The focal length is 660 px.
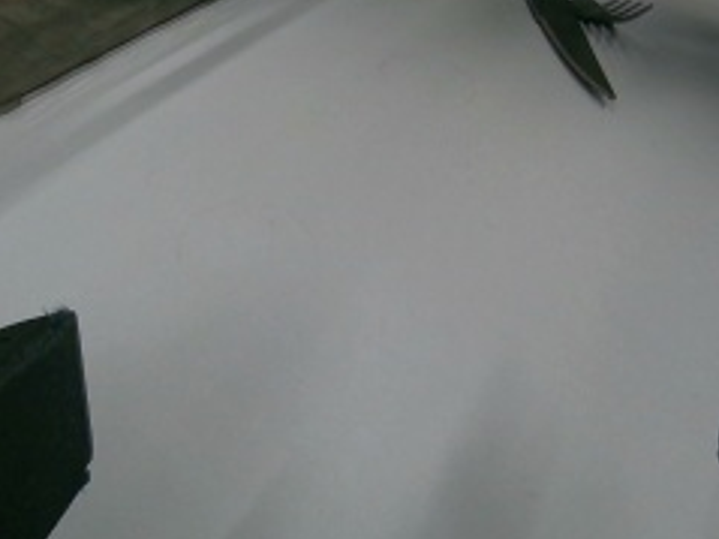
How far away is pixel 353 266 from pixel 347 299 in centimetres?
1.3

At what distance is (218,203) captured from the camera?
7.83 inches

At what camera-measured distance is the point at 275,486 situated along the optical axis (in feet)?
0.468

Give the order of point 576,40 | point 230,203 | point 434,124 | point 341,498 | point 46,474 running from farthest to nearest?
point 576,40 > point 434,124 > point 230,203 > point 341,498 > point 46,474

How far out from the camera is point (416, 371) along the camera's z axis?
170 millimetres

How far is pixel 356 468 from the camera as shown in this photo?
149 millimetres

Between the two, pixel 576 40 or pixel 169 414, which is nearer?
pixel 169 414

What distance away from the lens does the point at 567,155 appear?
25.1 cm

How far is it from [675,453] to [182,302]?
0.134m

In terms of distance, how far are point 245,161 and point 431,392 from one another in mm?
99

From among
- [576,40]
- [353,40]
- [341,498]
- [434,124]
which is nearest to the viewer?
[341,498]

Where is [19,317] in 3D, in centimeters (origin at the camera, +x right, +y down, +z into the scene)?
(-8.4, 1.2, 15.8)

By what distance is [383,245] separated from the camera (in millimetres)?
200

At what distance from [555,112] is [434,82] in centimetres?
5.0

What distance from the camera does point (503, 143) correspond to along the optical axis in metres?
0.248

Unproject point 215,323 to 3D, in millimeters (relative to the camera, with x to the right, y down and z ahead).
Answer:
(-38, 14, 169)

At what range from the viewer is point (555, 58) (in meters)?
0.300

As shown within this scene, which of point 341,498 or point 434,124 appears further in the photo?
point 434,124

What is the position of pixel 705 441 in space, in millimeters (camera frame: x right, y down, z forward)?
(91, 45, 172)

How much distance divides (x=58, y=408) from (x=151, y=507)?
6.8cm

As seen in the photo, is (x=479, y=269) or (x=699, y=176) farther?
(x=699, y=176)

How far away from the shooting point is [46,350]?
0.242ft

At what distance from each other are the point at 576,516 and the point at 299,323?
0.271 feet
